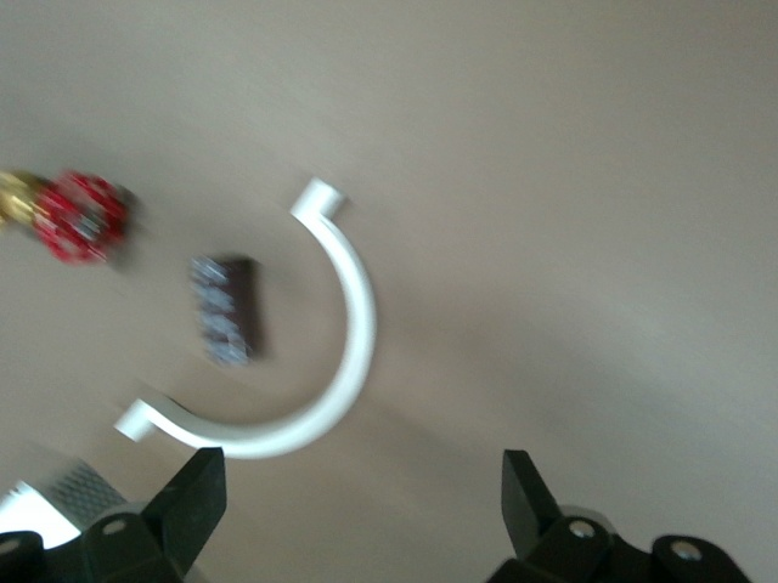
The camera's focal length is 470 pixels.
(1) Going 40 millimetres along the direction the fingers point: short of the red-handled brass valve still?
Solution: yes
(2) How much higher or lower than the tool line is the red-handled brass valve, as seen by the wrist camera? Give it in mm. Answer in a sentence.
Solution: Moving 99 millimetres up aligns it.
(3) How far forward of the tool tip is the white curved bracket, along the tool axis? Give it in mm. Tell me briefly.
Solution: 121 millimetres.
